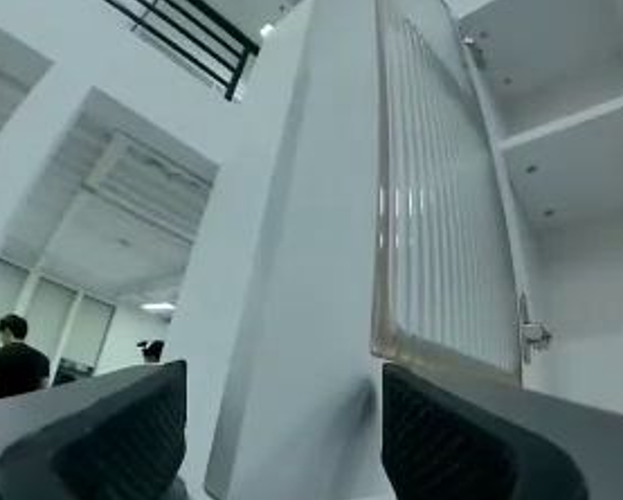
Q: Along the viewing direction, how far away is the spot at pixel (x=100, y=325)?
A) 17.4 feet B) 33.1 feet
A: A)
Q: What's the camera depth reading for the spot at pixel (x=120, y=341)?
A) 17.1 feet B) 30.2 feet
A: A)
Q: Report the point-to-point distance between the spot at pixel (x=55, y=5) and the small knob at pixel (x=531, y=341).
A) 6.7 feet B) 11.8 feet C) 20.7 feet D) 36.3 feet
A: A)
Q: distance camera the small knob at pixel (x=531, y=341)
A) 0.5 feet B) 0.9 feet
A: B)
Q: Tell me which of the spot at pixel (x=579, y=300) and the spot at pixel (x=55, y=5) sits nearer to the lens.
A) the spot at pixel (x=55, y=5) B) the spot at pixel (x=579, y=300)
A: B)
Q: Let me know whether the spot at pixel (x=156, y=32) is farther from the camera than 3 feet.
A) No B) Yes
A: B)
